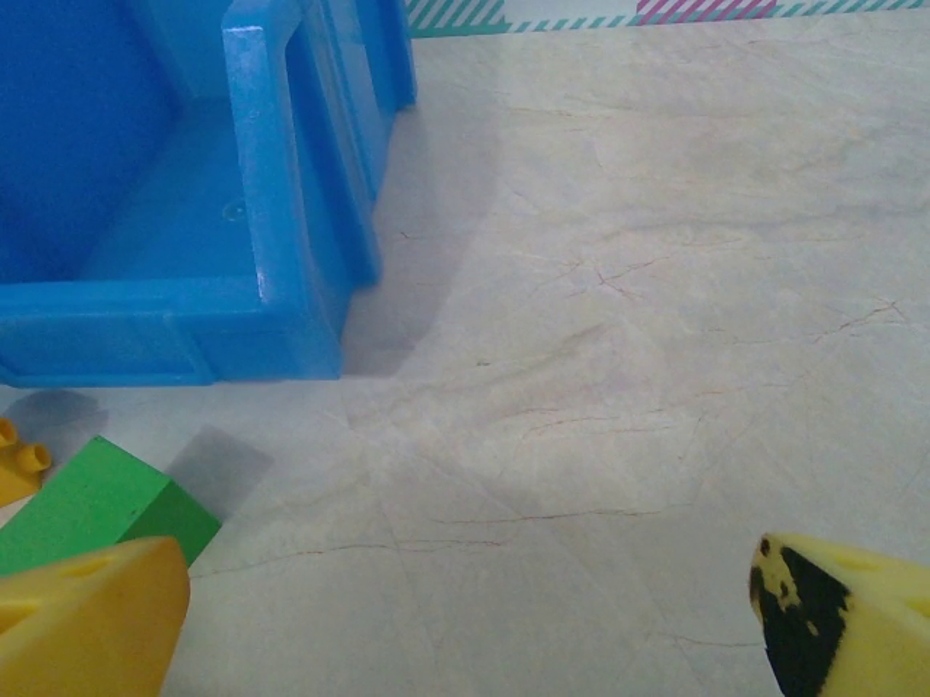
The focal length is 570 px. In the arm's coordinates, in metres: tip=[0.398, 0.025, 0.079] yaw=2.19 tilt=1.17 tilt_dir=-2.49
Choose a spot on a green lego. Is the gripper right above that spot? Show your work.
Green lego: pixel (108, 500)
Spot straight below the gripper: (488, 659)
Error right in the image ≈ -0.096 m
Error up in the image ≈ 0.033 m
Image right, in the arm's axes = (cos(yaw), sin(yaw)) = (cos(2.19), sin(2.19)) = (-0.580, 0.814)
Image up, in the arm's axes = (-sin(yaw), cos(yaw)) = (-0.814, -0.580)
Move = error right · image right + error up · image up = -0.096 · (-0.580, 0.814) + 0.033 · (-0.814, -0.580) = (0.029, -0.097) m
Goal = tip + move = (0.398, 0.025) + (0.029, -0.097) = (0.427, -0.072) m
Distance to move = √(0.029² + (-0.097)²) = 0.101 m
Lined up (within 0.02 m)? 0.101 ≥ 0.02, so no
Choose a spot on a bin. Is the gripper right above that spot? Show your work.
Bin: pixel (195, 145)
Spot straight below the gripper: (488, 659)
Error right in the image ≈ -0.150 m
Error up in the image ≈ 0.253 m
Image right, in the arm's axes = (cos(yaw), sin(yaw)) = (cos(2.19), sin(2.19)) = (-0.580, 0.814)
Image up, in the arm's axes = (-sin(yaw), cos(yaw)) = (-0.814, -0.580)
Move = error right · image right + error up · image up = -0.150 · (-0.580, 0.814) + 0.253 · (-0.814, -0.580) = (-0.119, -0.269) m
Goal = tip + move = (0.398, 0.025) + (-0.119, -0.269) = (0.279, -0.244) m
Distance to move = √((-0.119)² + (-0.269)²) = 0.294 m
Lined up (within 0.02 m)? 0.294 ≥ 0.02, so no
